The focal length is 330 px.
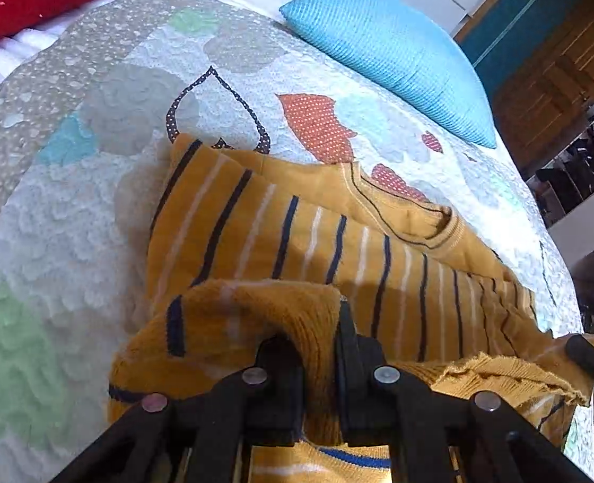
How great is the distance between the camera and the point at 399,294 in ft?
0.777

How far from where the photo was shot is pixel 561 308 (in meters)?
0.402

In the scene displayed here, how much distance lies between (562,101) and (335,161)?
274.6 cm

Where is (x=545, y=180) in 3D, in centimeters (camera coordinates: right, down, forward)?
(177.8, -42.2, 181.5)

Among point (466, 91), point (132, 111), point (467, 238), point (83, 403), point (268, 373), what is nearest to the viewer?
point (268, 373)

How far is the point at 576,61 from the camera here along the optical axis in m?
1.634

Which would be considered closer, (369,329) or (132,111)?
(369,329)

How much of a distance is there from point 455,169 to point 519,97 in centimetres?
281.7

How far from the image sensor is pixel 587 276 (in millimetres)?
1255

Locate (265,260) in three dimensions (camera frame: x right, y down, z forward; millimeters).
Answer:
(-19, 12, 199)

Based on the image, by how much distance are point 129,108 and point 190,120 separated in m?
0.059

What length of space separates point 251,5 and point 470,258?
1.787ft

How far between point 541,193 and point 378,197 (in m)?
2.278

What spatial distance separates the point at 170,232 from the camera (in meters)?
0.179

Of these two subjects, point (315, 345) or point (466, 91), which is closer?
point (315, 345)

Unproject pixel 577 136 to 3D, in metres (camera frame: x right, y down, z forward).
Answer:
(1.925, -0.702, 1.535)

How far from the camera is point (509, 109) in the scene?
235.9cm

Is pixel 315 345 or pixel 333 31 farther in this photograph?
pixel 333 31

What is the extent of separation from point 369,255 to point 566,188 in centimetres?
225.5

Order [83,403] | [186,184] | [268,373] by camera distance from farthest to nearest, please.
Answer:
[186,184]
[83,403]
[268,373]

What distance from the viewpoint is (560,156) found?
168.1cm

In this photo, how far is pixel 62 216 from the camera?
0.564 ft

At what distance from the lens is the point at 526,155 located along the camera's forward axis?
2087mm
